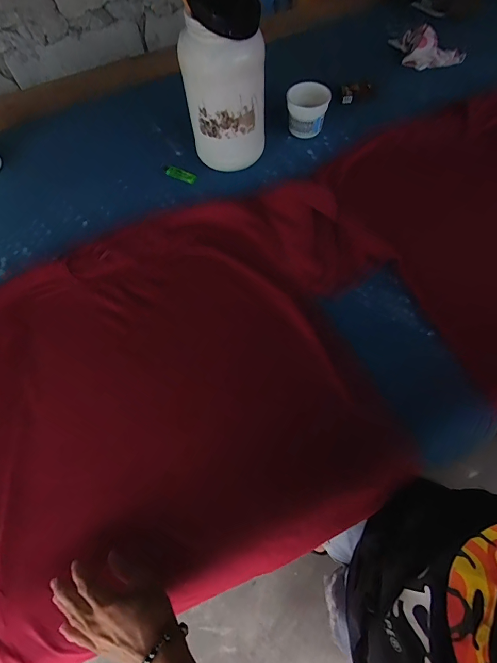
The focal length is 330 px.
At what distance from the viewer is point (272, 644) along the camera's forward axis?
1067mm

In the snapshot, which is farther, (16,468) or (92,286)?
(92,286)

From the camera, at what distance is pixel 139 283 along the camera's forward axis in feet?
2.009

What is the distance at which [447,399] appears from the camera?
532 mm

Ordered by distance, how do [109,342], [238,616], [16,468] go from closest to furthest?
[16,468] → [109,342] → [238,616]

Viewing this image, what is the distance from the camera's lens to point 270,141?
74.6cm

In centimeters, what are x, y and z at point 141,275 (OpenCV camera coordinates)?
(-19.9, -10.5, 61.8)

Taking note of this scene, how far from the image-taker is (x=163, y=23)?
99.4 centimetres

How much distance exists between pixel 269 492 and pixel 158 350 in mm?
294

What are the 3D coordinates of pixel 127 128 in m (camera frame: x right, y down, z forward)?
(-0.293, -0.492, 0.808)

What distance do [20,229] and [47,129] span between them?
0.311 m

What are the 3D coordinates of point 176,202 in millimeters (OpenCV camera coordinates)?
(-150, -268, 695)

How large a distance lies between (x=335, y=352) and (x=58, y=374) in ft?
1.537

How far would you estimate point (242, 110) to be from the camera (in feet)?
2.000

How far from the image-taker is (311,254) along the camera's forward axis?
0.594 metres

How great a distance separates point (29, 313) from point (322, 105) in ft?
2.294

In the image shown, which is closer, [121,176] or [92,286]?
[92,286]

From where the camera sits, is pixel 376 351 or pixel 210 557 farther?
pixel 376 351

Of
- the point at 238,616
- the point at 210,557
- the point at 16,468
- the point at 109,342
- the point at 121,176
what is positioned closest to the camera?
the point at 210,557

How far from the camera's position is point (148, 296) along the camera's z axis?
607 mm

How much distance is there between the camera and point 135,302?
0.605 m

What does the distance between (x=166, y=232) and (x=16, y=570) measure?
0.573 m

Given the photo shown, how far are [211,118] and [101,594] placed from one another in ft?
2.414
